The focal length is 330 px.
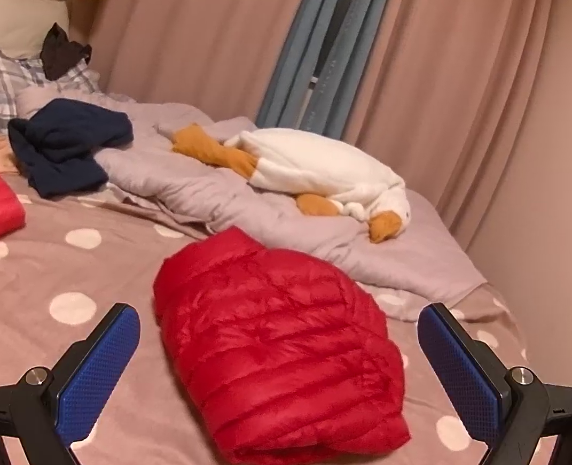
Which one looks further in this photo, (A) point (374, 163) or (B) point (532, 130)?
(B) point (532, 130)

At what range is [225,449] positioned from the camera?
0.842 feet

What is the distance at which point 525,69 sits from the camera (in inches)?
47.95

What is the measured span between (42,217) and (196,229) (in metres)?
0.330

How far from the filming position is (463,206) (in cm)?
155.7

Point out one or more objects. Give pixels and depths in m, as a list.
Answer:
- navy garment (67, 146): 0.649 m
- polka-dot bedspread (15, 314): 0.319 m
- white goose plush (326, 169): 0.885 m
- rumpled lilac duvet (228, 212): 0.701 m

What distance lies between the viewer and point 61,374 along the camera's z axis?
2.58 inches

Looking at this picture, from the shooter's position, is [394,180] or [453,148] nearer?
[394,180]

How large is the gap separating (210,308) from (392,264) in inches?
20.90

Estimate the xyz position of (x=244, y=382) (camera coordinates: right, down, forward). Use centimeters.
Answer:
(-3.9, 14.3, 28.8)

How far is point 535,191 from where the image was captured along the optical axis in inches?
46.85

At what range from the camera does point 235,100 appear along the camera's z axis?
1.425m

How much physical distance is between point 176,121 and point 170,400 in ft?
3.516

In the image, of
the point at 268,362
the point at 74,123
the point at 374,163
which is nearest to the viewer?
the point at 268,362

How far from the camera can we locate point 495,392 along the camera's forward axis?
6.4cm

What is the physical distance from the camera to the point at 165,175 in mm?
731

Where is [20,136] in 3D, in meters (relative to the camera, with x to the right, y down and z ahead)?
(-0.640, -0.220, 0.577)

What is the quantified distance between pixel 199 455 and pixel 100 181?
63.2 cm
